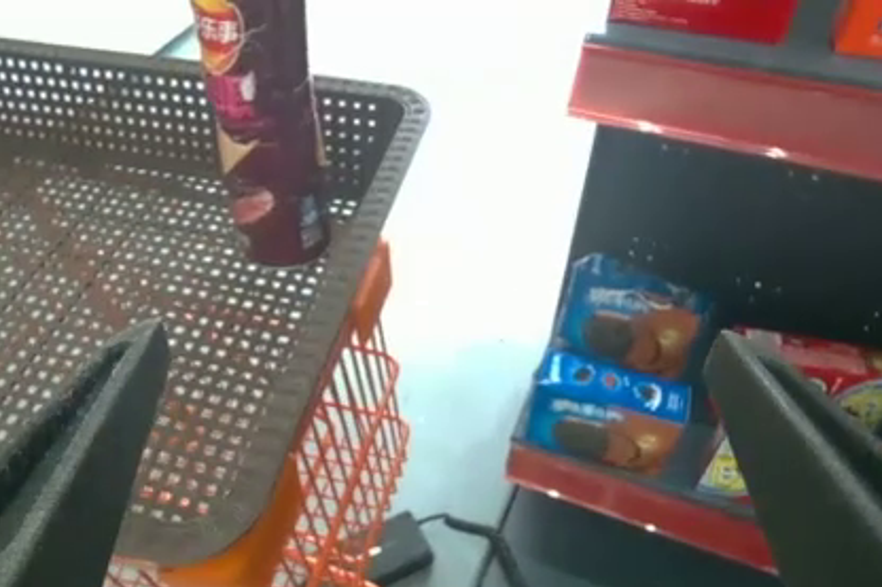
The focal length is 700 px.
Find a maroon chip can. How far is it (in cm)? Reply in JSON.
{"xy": [251, 30], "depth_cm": 32.6}
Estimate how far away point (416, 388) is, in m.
1.30
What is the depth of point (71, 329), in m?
0.42
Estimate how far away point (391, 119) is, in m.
0.46
